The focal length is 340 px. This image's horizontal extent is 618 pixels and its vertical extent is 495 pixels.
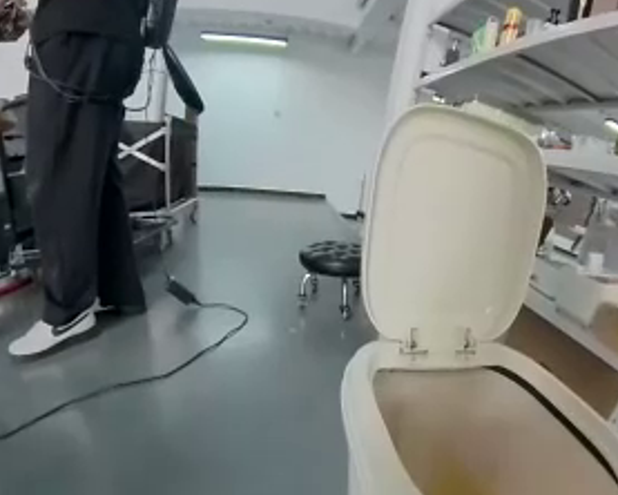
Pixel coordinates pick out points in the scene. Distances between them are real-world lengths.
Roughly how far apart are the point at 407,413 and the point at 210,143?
5.40m

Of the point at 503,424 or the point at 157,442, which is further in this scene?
the point at 157,442

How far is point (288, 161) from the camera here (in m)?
5.34

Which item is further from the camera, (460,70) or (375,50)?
(375,50)

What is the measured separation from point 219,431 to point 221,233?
209.2 cm

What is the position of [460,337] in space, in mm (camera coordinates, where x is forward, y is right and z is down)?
(324, 157, 91)

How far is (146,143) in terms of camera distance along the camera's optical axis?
220.5 centimetres

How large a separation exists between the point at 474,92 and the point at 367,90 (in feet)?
11.83

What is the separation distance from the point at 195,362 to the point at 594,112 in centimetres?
197.6

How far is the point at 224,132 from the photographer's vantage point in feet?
17.04

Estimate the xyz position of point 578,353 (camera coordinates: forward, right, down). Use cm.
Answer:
(75.9, 79.6, 27.7)

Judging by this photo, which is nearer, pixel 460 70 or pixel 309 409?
pixel 309 409

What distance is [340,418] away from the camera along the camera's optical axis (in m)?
0.75

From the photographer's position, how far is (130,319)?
126.0cm

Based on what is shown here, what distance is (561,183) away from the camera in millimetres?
1271

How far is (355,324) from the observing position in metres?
1.27

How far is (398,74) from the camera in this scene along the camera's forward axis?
214.6cm

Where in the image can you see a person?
(83, 56)
